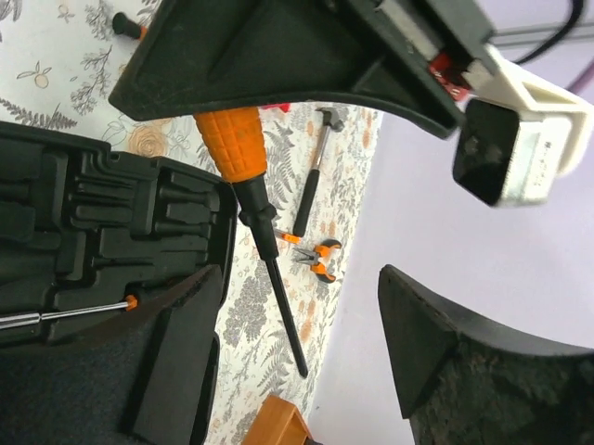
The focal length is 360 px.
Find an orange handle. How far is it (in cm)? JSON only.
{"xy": [232, 132], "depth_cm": 14.0}
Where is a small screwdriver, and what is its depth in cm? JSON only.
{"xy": [30, 319], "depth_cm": 22.8}
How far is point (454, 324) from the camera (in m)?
0.08
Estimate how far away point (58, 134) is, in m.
0.22
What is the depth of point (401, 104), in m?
0.12
